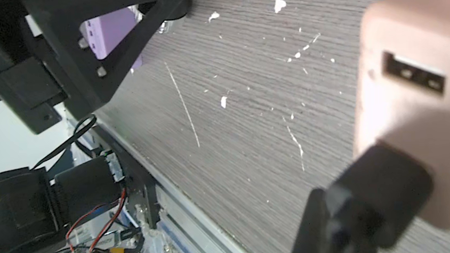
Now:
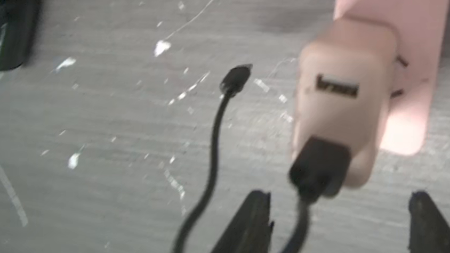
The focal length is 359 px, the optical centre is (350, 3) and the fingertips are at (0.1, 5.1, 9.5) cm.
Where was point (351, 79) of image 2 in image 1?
[434, 65]
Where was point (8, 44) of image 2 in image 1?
out of view
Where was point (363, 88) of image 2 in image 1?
out of view
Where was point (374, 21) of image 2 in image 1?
out of view
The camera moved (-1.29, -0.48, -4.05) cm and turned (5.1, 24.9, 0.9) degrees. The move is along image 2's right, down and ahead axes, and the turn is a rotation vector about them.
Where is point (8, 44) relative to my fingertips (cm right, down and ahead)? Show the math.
Same point in image 1: out of view, so can't triangulate
Depth ≈ 20.9 cm
Right of the camera ≈ -20.0 cm
Down from the camera ≈ 2.2 cm
Offset = (right, down, depth) - fingertips = (-20.0, 2.2, 20.9) - (0.1, 5.1, 9.5) = (-20.1, -2.9, 11.4) cm
Is that point where the fingertips would close? no
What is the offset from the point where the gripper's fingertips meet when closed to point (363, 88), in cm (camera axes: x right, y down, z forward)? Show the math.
Same point in image 1: out of view, so can't triangulate
Depth ≈ 11.5 cm
Right of the camera ≈ 0.4 cm
Down from the camera ≈ 2.5 cm
Offset = (right, down, depth) - fingertips = (0.4, 2.5, 11.5) - (0.1, 5.1, 9.5) = (0.3, -2.6, 2.0) cm
Is that point where the fingertips would close? no
